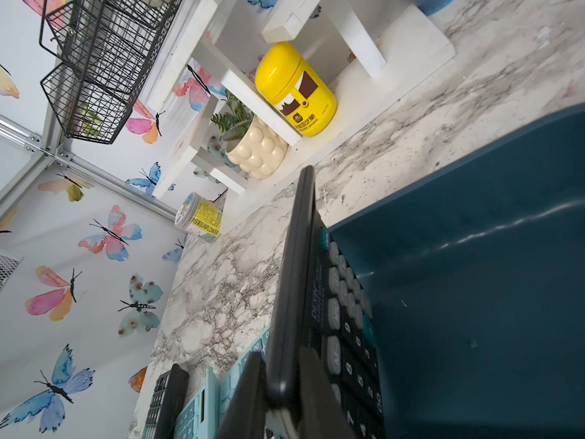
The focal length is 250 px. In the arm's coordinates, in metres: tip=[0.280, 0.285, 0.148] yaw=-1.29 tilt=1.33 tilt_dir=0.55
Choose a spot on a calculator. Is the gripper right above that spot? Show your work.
Calculator: pixel (322, 317)
Going straight down, the gripper lands at: (434, 414)
Offset right in the picture ≈ 0.008 m (measured parallel to the ground, though from here the point appears left of the landing spot)
Offset up in the picture ≈ 0.022 m
Picture right, in the arm's axes = (cos(yaw), sin(yaw)) = (cos(-1.29), sin(-1.29)) = (0.277, -0.961)
Picture up, in the arm's axes = (-sin(yaw), cos(yaw)) = (0.961, 0.277)
Move = offset right × picture right + offset up × picture up = 0.008 × (0.277, -0.961) + 0.022 × (0.961, 0.277) = (0.023, -0.002) m
New position = tip + move = (0.280, 0.285) + (0.023, -0.002) = (0.303, 0.283) m
Distance to move = √(0.023² + (-0.002)²) = 0.023 m
Lined up (within 0.02 m)? 0.023 ≥ 0.02, so no
